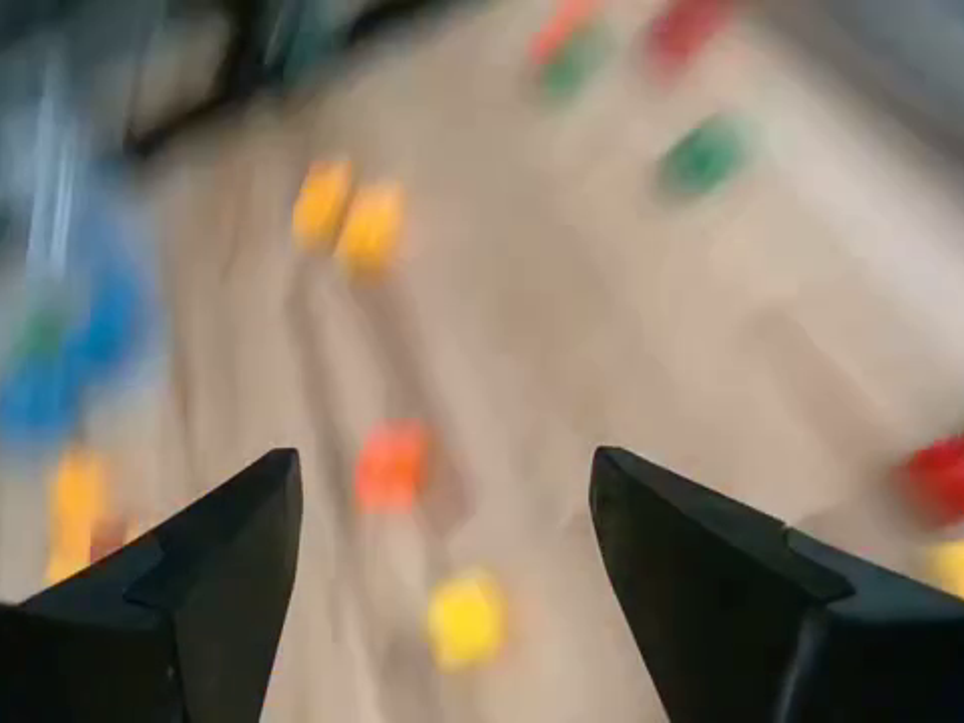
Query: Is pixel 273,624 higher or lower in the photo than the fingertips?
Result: In the photo, pixel 273,624 appears lower than the fingertips.
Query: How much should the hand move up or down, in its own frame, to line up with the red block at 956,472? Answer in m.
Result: Move 0.090 m down.
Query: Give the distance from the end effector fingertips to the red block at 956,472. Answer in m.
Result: The gap is 0.297 m.
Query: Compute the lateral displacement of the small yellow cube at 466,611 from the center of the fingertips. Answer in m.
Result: Close to 0.027 m to the right.
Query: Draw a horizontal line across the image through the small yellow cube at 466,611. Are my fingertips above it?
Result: Yes.
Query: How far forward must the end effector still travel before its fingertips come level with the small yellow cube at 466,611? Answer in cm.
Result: Looks like 16.4 cm.
